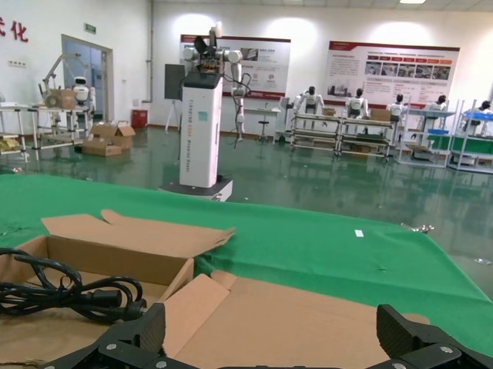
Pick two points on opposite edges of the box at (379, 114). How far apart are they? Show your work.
Actual size ≈ 36.0 cm
Endpoints: (371, 114), (390, 116)
Size in pixels = √((390 - 371)² + (116 - 114)²) = 19 px
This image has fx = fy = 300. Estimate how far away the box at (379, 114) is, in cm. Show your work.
Depth = focal length × actual size / size in pixels = 300 × 36.0 / 19 = 568.4 cm
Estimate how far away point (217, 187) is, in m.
2.770
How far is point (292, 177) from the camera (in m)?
4.363
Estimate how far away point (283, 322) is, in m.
0.388
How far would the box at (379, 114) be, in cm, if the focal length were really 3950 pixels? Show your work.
Depth = focal length × actual size / size in pixels = 3950 × 36.0 / 19 = 7484.2 cm
